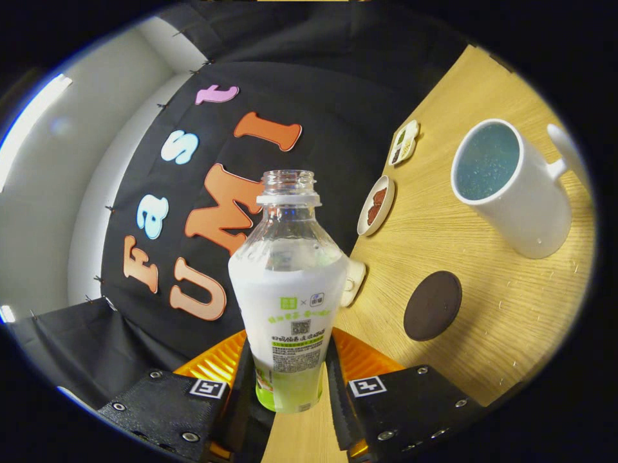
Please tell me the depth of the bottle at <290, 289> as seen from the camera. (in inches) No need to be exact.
Approx. 3 inches.

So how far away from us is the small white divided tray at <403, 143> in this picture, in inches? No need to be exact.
Approx. 21 inches.

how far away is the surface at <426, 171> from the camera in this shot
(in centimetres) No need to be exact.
Approx. 37 centimetres.

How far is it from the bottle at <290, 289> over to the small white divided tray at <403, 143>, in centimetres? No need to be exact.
Approx. 63 centimetres.

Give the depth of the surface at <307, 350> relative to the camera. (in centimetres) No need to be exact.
Approx. 9 centimetres.

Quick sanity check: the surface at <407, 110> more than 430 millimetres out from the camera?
Yes.

